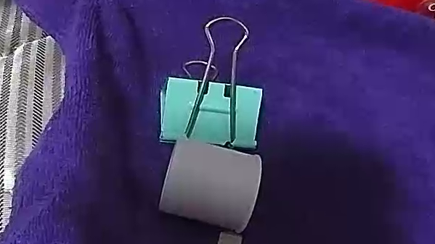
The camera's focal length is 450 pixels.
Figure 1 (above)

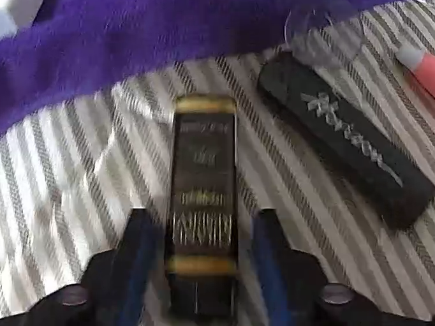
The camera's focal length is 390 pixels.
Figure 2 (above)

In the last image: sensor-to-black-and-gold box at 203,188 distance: 12.4 cm.
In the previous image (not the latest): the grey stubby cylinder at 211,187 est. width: 3.2 cm.
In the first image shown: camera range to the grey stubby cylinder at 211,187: 15.1 cm.
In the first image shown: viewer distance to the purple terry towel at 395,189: 20.5 cm.
